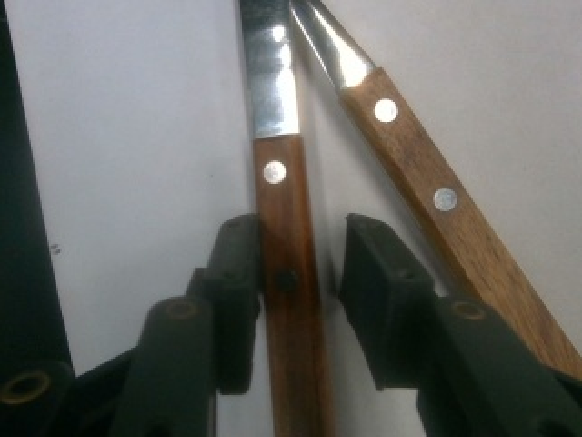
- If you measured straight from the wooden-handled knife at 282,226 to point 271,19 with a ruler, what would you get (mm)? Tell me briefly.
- Approximately 57 mm.
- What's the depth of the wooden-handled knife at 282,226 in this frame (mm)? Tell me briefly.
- Depth: 100 mm.
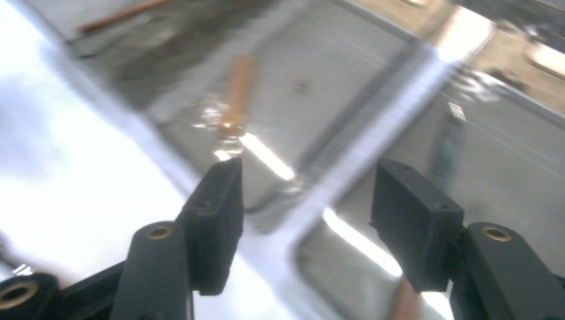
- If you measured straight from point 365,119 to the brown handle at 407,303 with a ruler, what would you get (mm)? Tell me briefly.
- Approximately 153 mm.
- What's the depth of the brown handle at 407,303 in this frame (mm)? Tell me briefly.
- Depth: 202 mm.
